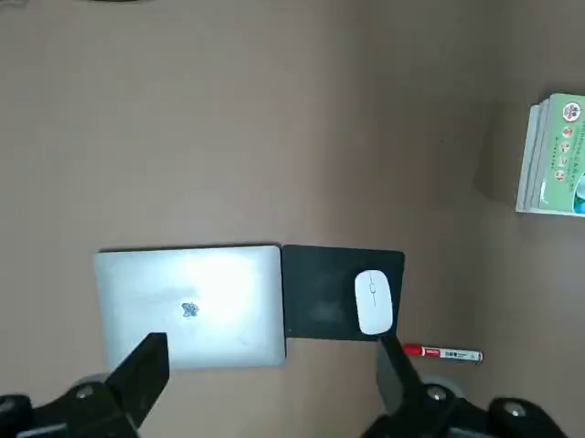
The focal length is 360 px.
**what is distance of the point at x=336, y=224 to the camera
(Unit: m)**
0.586 m.

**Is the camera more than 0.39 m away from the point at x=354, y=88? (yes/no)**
Yes.

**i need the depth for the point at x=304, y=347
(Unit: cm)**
61.6 cm.

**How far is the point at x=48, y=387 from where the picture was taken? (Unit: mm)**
616 mm.

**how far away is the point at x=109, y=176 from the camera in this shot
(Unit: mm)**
566 mm.

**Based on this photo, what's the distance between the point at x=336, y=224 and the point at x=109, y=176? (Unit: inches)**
14.8 in.

